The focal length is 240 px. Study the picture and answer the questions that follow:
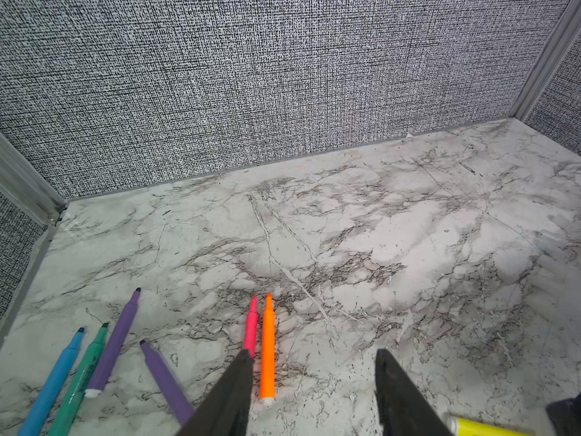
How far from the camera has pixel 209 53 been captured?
0.450 meters

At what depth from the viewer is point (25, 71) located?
0.416 m

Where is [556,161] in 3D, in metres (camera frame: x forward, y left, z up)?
(0.509, -0.610, 0.122)

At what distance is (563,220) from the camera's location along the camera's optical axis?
0.402m

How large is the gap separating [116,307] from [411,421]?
0.405m

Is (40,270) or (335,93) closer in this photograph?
(40,270)

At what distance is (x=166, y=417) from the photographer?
0.271m

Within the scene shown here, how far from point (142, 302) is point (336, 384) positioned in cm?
27.9

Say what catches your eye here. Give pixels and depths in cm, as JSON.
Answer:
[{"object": "uncapped orange pen", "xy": [267, 351], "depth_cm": 29.1}, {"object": "pink pen", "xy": [251, 328], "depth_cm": 31.0}, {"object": "blue pen", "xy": [56, 377], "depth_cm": 29.3}, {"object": "teal pen", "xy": [84, 373], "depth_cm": 29.4}]

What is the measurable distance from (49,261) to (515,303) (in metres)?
0.698

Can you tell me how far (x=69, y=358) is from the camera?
0.308 meters

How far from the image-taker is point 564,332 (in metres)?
0.286

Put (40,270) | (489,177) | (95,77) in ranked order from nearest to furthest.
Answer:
1. (40,270)
2. (95,77)
3. (489,177)

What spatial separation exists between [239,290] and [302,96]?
397 millimetres

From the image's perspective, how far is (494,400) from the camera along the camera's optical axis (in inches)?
9.84

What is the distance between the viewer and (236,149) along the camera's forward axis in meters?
0.563

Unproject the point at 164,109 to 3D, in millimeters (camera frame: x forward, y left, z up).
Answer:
(490, 237, 193)

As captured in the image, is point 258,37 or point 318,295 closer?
point 318,295
